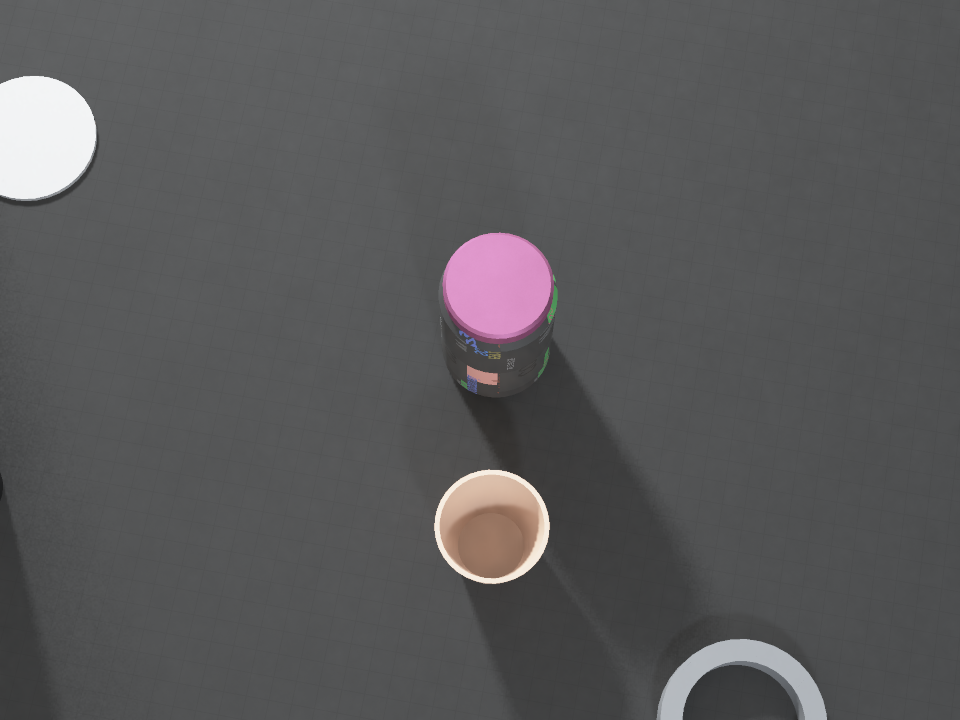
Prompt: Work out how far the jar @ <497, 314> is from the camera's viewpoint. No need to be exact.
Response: About 102 cm

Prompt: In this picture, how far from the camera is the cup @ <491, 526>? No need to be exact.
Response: About 112 cm

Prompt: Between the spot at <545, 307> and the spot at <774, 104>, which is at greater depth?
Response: The spot at <774, 104>

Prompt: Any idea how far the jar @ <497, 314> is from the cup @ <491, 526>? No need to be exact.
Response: About 17 cm

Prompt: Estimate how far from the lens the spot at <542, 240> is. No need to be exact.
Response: About 117 cm

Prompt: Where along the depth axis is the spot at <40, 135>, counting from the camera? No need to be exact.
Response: About 119 cm

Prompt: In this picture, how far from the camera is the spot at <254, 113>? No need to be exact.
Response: About 120 cm

